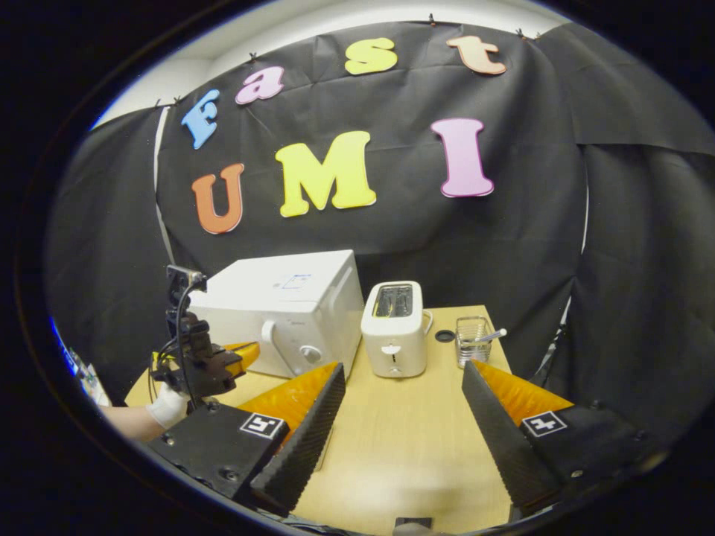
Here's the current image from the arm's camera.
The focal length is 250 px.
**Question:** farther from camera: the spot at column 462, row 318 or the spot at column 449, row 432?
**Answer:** spot at column 462, row 318

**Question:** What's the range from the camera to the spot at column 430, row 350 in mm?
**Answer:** 538

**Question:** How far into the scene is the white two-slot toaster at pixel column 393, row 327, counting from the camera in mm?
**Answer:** 434

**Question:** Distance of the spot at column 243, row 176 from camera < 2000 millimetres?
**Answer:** yep

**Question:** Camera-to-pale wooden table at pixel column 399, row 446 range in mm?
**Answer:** 301

